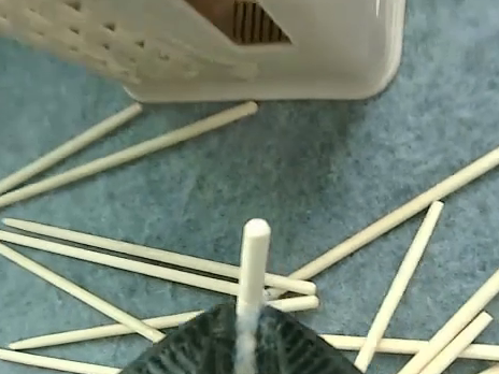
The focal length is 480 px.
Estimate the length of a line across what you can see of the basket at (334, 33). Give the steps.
Actual span: about 15.5 cm
Edges: (4, 36), (402, 36)
Span in pixels = 402 - 4 = 398 px
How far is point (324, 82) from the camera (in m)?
0.207
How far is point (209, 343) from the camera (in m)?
0.111
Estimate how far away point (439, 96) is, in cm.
20.2
